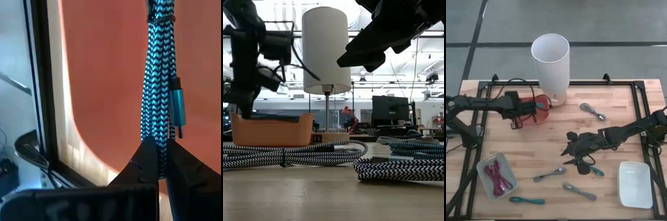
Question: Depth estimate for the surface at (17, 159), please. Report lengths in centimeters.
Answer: 279.4

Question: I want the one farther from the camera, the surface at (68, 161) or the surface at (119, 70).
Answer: surface at (68, 161)

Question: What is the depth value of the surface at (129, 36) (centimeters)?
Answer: 14.6

